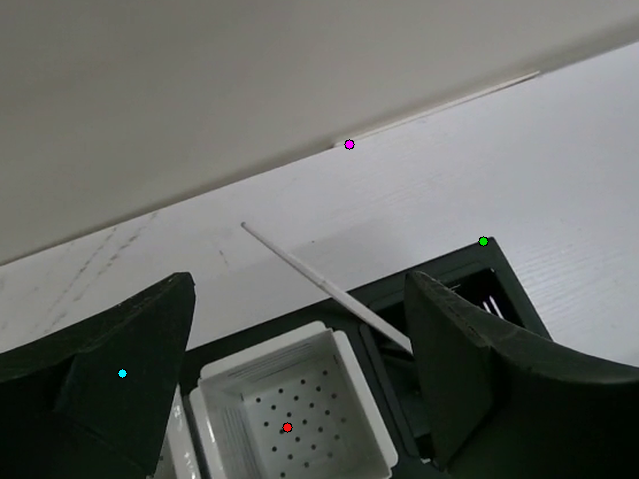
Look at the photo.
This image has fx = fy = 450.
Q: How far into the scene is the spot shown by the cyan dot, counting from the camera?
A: approximately 96 mm
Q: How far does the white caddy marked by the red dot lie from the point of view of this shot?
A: approximately 320 mm
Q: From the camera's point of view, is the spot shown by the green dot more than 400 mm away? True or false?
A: false
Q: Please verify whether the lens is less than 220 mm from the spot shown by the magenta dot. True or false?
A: false
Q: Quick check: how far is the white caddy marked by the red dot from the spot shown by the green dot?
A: approximately 187 mm
